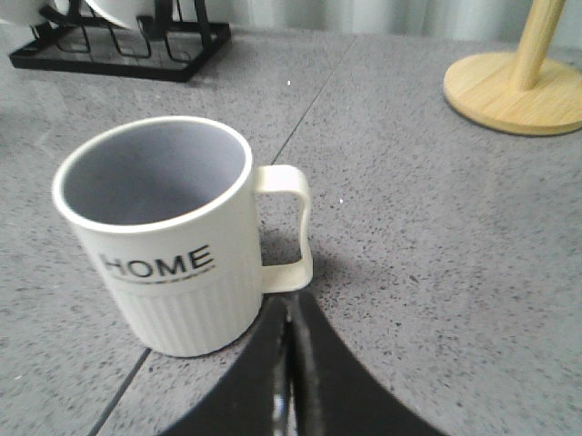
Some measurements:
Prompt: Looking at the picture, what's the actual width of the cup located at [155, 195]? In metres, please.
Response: approximately 0.092 metres

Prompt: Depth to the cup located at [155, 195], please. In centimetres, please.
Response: approximately 22.8 centimetres

